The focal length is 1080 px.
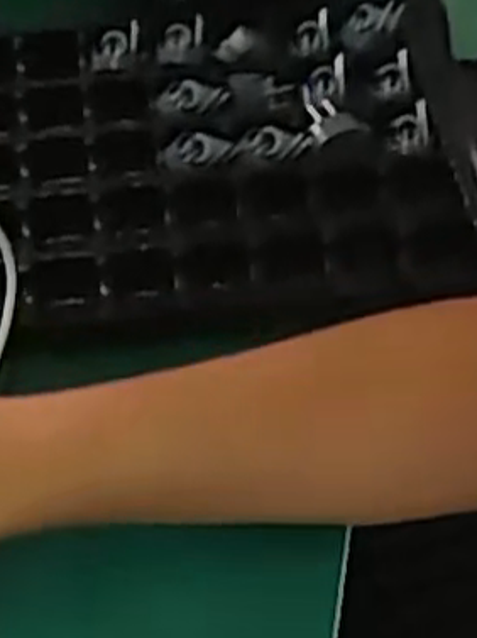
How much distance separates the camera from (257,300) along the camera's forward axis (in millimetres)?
456

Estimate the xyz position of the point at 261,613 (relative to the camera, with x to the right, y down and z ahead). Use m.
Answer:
(0.008, 0.111, 0.406)

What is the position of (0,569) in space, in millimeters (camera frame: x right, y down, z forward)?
(-87, 92, 390)

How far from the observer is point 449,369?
1.313ft

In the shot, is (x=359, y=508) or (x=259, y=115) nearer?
(x=359, y=508)

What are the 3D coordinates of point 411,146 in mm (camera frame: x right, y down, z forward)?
(80, -80, 514)

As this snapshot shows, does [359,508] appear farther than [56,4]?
No

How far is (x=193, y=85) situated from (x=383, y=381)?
19.8cm

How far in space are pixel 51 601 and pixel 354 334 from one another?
0.489 ft

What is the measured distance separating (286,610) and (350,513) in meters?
0.045

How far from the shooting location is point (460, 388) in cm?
39.9

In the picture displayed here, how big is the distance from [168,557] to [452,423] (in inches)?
4.55

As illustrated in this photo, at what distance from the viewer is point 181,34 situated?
0.538m

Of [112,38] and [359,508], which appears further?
[112,38]

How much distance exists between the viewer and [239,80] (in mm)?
530

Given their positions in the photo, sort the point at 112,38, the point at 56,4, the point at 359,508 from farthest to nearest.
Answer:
the point at 56,4 → the point at 112,38 → the point at 359,508

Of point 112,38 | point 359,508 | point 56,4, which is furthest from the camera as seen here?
point 56,4

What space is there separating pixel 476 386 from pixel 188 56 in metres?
0.235

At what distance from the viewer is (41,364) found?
1.493ft

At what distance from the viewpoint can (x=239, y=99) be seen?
0.525 meters

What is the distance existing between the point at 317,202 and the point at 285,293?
48mm

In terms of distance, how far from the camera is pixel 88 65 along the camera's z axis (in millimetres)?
537

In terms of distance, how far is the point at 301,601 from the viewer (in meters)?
0.407
